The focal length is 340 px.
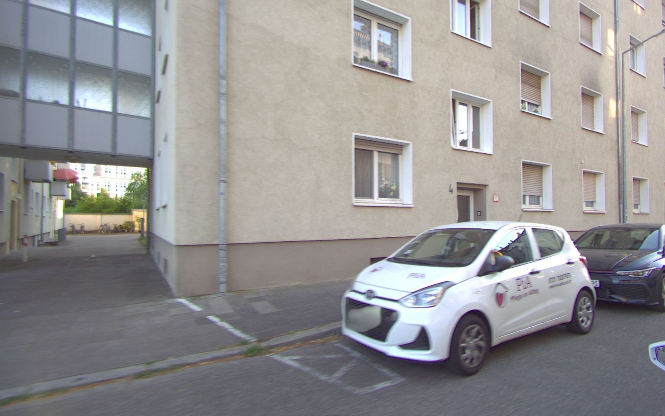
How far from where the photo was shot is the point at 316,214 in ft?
23.6

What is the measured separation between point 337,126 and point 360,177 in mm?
1436

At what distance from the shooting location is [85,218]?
132 ft

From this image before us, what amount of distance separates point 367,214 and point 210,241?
11.4 ft

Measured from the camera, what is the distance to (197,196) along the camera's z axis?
5.97 metres

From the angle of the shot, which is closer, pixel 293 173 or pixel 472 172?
pixel 293 173

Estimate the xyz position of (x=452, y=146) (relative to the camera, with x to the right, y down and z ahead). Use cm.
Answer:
(322, -169, 936)

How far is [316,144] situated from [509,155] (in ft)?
22.4

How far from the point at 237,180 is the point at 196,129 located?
3.60 ft

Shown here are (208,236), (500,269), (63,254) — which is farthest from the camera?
(63,254)

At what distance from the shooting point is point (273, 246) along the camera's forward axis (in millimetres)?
6712

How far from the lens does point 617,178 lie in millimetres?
14537

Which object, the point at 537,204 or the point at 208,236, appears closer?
the point at 208,236

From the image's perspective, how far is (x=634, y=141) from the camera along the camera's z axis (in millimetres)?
15624

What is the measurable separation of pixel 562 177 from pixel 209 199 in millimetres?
12238

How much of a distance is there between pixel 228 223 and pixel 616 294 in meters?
6.70

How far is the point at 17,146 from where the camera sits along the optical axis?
412 inches

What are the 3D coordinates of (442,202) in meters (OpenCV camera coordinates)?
(2.88, -0.19, 9.12)

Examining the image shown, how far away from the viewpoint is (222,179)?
6144mm

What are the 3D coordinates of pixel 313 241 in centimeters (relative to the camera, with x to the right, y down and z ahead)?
(-46, 62, 717)

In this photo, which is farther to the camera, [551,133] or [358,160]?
[551,133]

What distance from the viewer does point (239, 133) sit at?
638cm

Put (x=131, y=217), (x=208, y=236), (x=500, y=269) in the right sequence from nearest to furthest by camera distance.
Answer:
(x=500, y=269) < (x=208, y=236) < (x=131, y=217)
